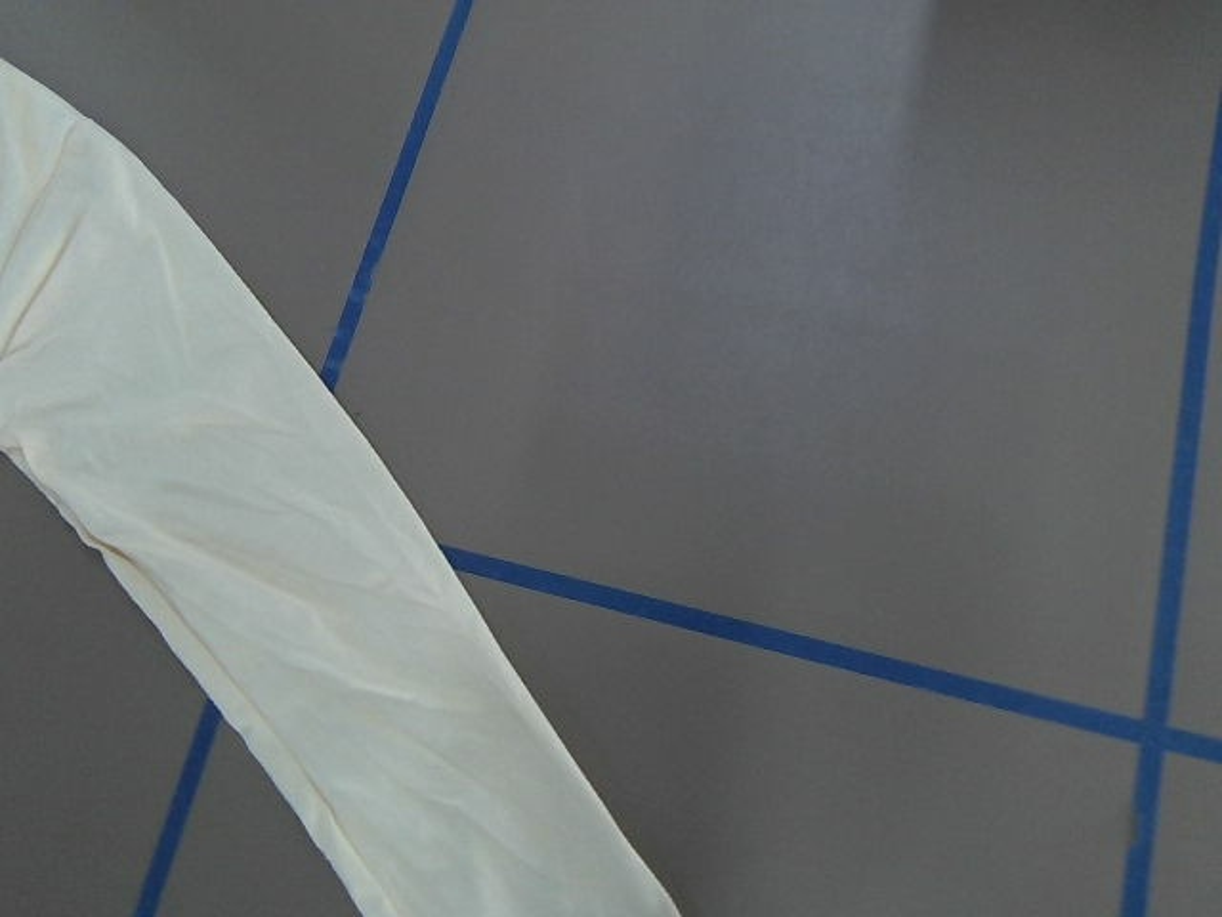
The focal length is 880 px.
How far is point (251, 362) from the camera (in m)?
0.445
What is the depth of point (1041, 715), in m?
0.376
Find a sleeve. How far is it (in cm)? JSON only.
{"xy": [163, 411], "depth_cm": 44.3}
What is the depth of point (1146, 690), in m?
0.375
